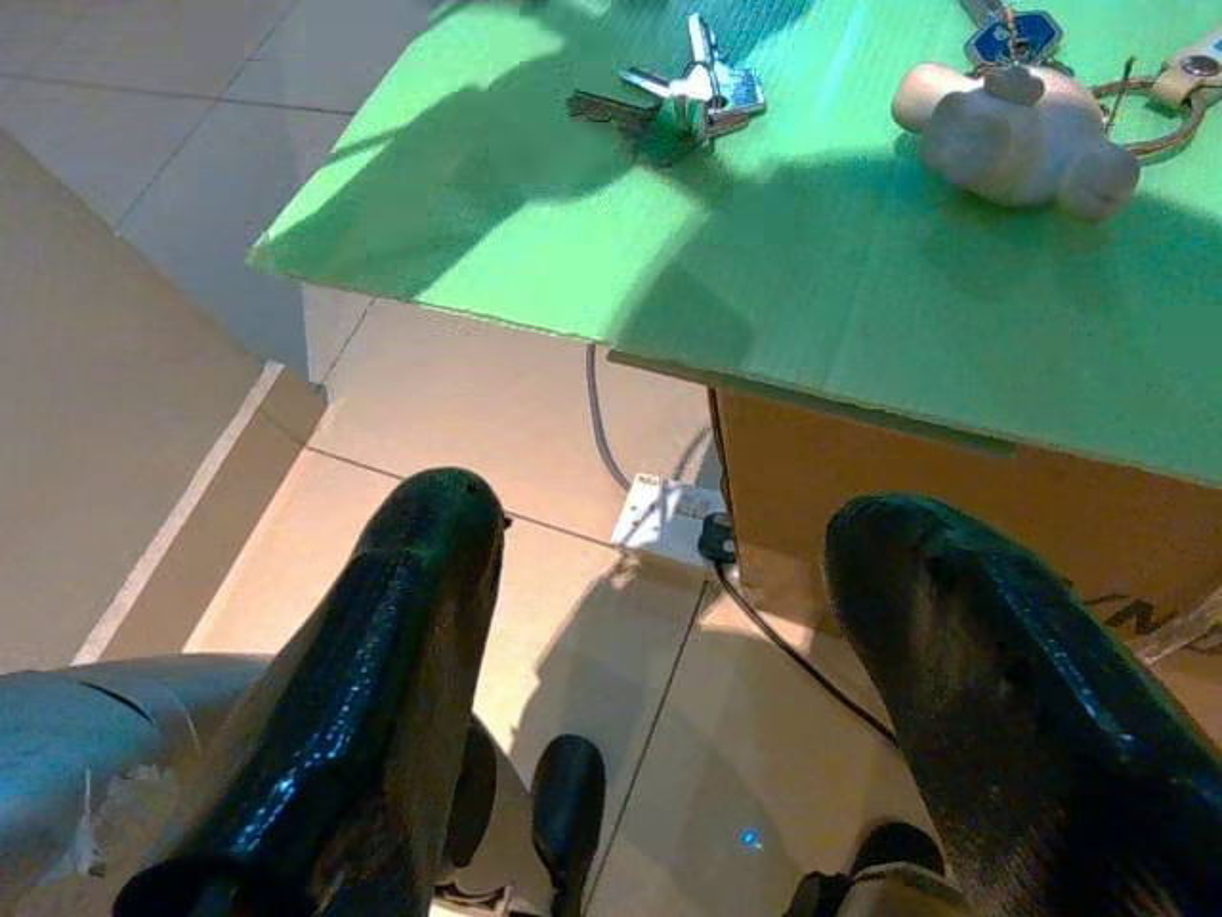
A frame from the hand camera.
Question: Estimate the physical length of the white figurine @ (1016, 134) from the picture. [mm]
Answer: 48

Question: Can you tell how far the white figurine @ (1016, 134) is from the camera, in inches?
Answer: 6.0

